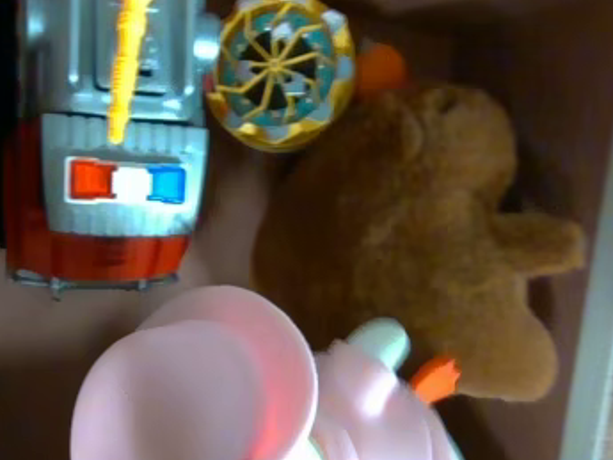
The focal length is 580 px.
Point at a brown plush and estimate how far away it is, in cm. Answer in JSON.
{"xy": [388, 242], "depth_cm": 17.8}
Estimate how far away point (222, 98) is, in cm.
20.0
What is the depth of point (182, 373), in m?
0.097
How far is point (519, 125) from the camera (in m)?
0.217
